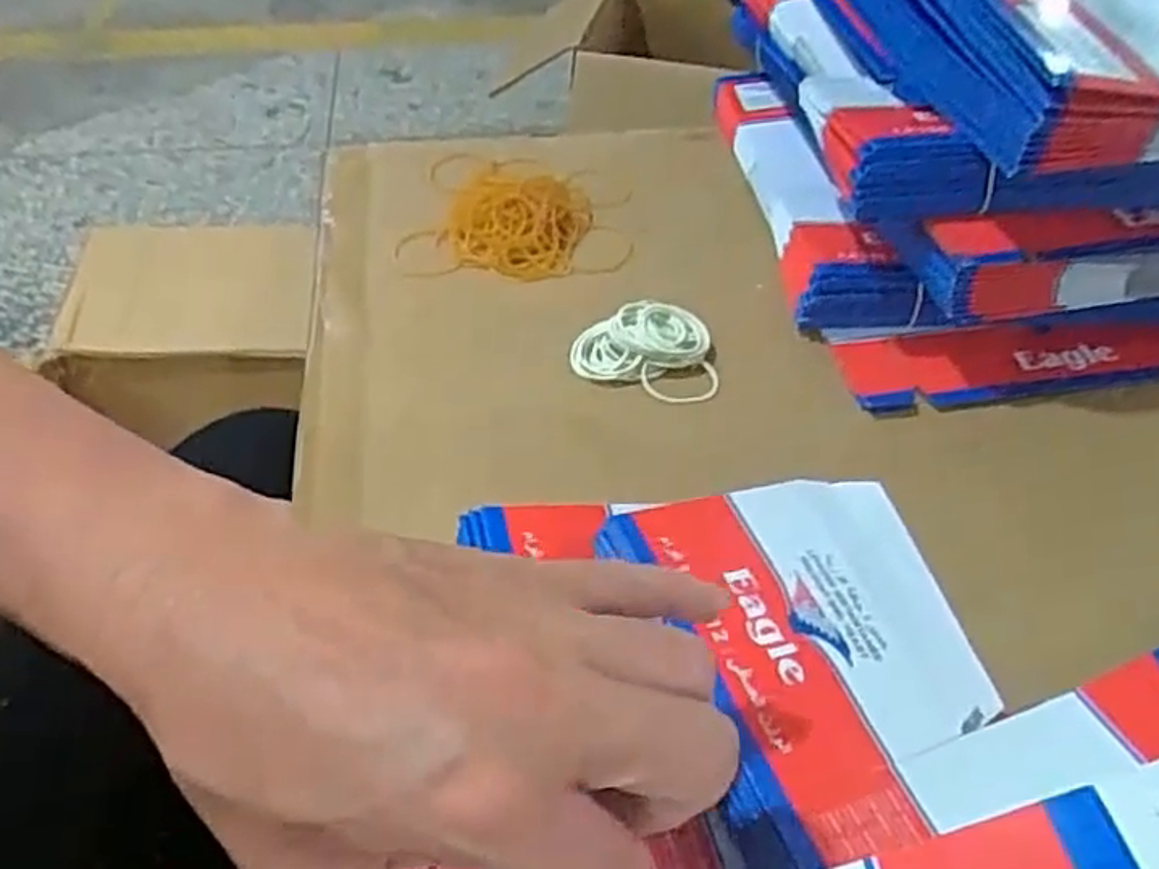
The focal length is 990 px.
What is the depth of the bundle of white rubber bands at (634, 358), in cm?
50.1
